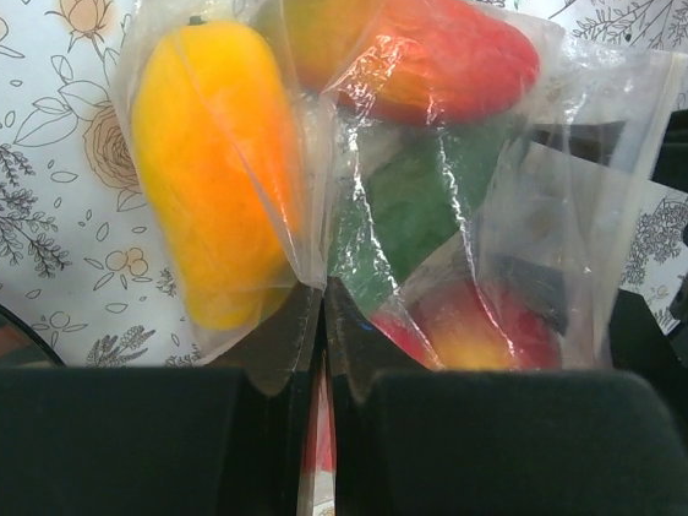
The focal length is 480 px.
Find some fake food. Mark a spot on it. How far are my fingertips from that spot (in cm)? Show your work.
Where the fingertips would meet: at (322, 284), depth ≈ 14.9 cm
Fake food: at (208, 167), depth ≈ 16.4 cm
Ahead = object depth - fingertip depth = 16.4 - 14.9 = 1.5 cm
Right of the fingertips ≈ -3.9 cm
Down from the fingertips ≈ -3.8 cm
Total distance = √(ahead² + right² + down²) = √(1.5² + (-3.9)² + (-3.8)²) = 5.6 cm
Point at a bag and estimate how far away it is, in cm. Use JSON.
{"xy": [373, 173], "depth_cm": 20.1}
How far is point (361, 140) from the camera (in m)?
0.200
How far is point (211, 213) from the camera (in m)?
0.167
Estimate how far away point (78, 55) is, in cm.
18.7
